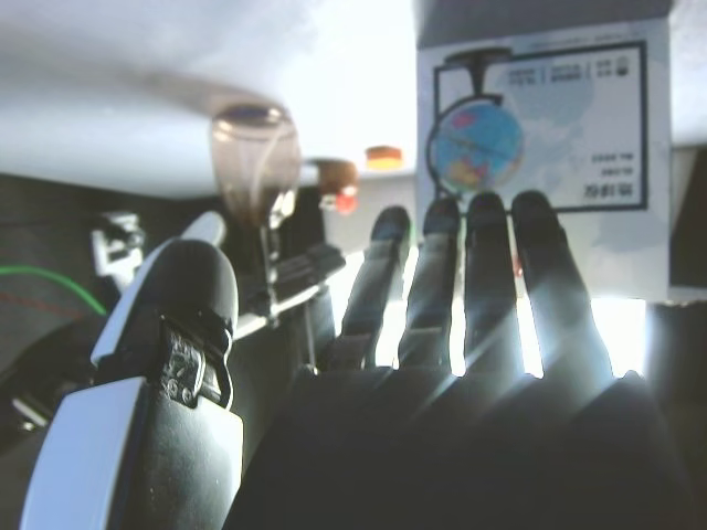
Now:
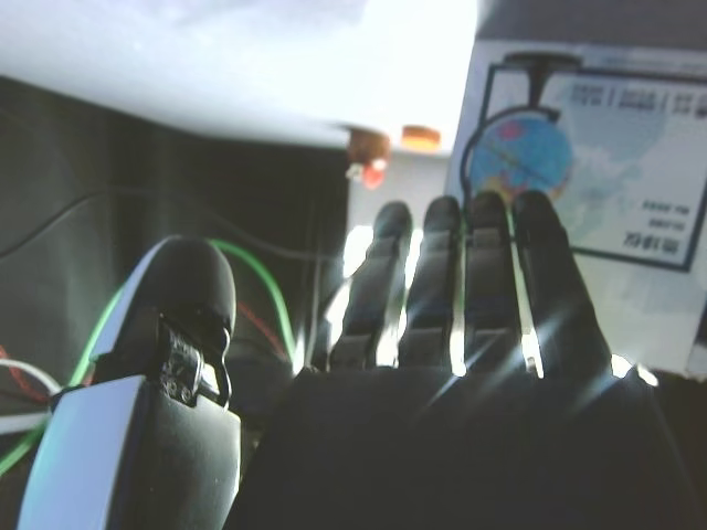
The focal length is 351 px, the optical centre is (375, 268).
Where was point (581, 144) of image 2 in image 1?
[527, 118]
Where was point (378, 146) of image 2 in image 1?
[346, 174]
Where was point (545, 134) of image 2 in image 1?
[493, 116]
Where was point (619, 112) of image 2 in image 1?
[552, 85]
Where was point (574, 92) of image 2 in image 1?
[511, 77]
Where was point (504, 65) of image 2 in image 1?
[446, 66]
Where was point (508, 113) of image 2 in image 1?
[458, 105]
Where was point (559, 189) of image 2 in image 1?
[516, 160]
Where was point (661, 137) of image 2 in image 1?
[592, 99]
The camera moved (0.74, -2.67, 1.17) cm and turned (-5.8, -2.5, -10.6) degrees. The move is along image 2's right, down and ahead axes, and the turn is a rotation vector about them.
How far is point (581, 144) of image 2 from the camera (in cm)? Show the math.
Match in image 1: (527, 118)
Lens distortion: small
With the camera's turn undone = (527, 118) rotated by (5.8, 2.5, 10.6) degrees = (584, 105)
Parallax in y = 105 - 144 = -39 px
Pixels from centre = 105 - 268 = -163 px
Depth = (focal length · move down - pixels from centre · move ahead) / parallax = (351 · (-2.67) - (-163) · 1.17) / (-39) = (-937.17 - (-190.71)) / (-39) = -746.46 / (-39) = 19.1 cm
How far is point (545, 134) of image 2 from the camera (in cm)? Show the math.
Match in image 1: (493, 116)
Lens distortion: small
With the camera's turn undone = (493, 116) rotated by (5.8, 2.5, 10.6) degrees = (548, 97)
Parallax in y = 97 - 134 = -37 px
Pixels from centre = 97 - 268 = -171 px
Depth = (focal length · move down - pixels from centre · move ahead) / parallax = (351 · (-2.67) - (-171) · 1.17) / (-37) = (-937.17 - (-200.07)) / (-37) = -737.1 / (-37) = 19.9 cm
